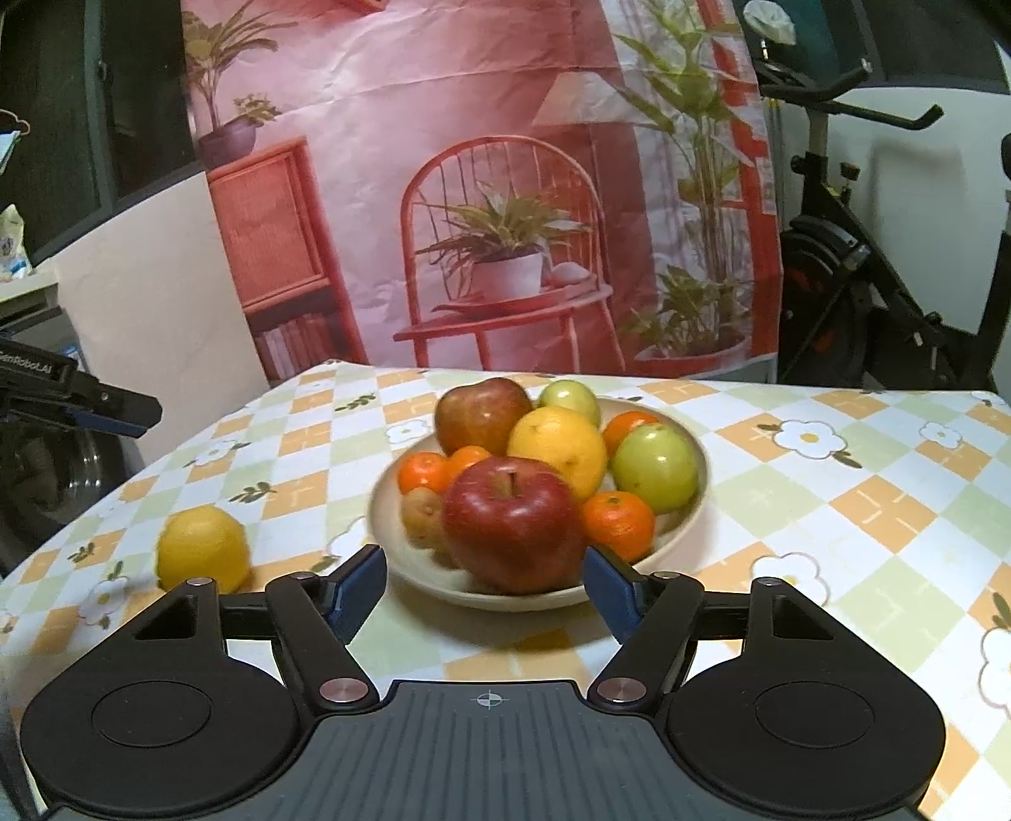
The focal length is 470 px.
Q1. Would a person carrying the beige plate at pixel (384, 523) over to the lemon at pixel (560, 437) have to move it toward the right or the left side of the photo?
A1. Right.

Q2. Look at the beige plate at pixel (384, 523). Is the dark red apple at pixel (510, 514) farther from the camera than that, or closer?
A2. Closer.

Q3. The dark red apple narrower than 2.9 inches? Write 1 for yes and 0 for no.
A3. 1

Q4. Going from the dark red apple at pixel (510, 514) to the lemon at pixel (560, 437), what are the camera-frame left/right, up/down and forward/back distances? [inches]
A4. 1.1 inches to the right; 1.2 inches up; 1.9 inches forward.

